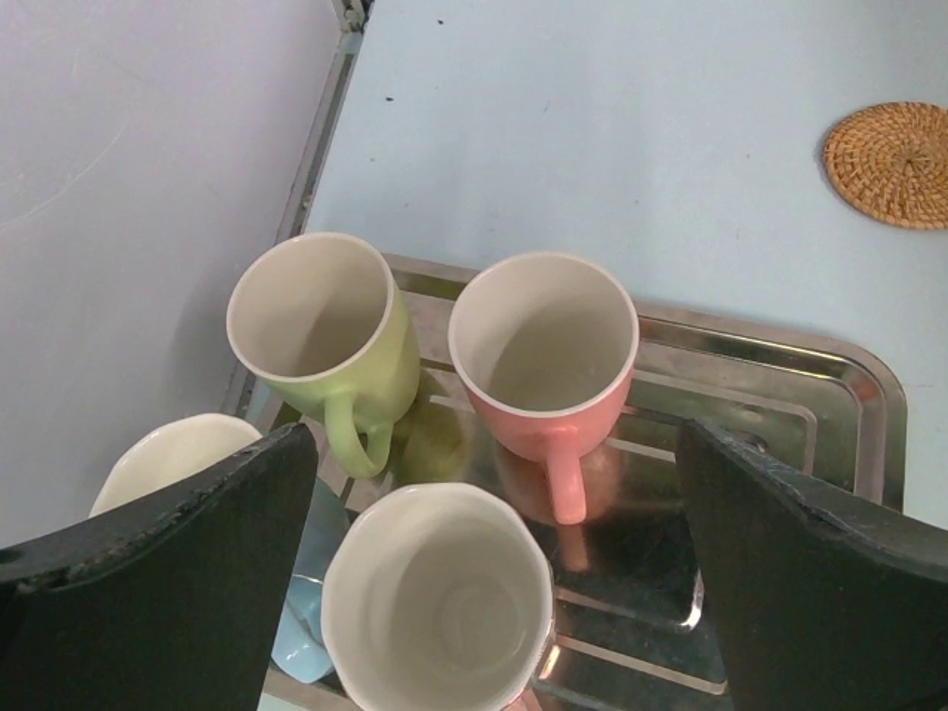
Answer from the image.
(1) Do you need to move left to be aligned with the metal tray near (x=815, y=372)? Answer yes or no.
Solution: No.
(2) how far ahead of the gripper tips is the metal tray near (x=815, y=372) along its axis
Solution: 5.6 inches.
